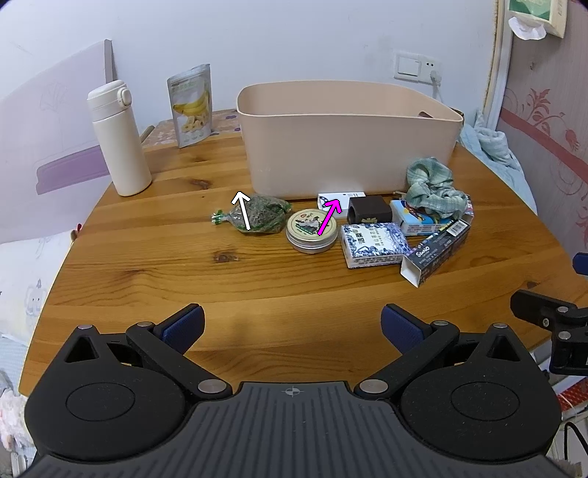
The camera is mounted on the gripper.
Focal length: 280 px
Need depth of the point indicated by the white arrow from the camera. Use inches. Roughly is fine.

approx. 14 inches

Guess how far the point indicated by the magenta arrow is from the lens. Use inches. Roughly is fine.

approx. 12 inches

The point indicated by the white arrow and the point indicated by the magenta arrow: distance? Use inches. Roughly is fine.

approx. 5 inches

